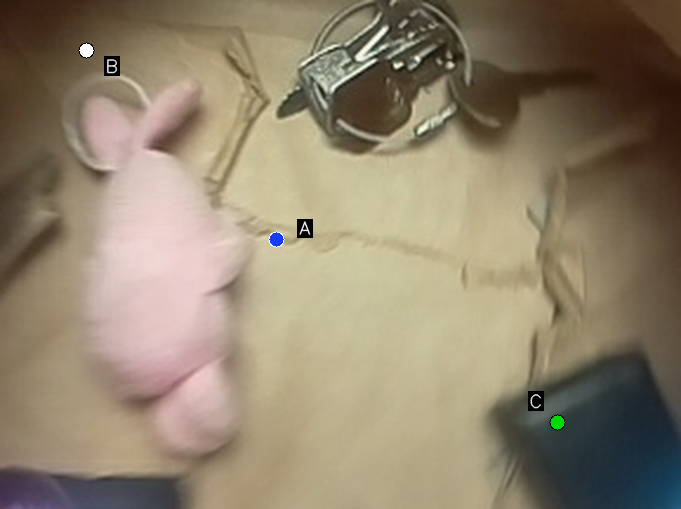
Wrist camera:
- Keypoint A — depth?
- 23.8 centimetres
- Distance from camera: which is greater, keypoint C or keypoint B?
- keypoint B
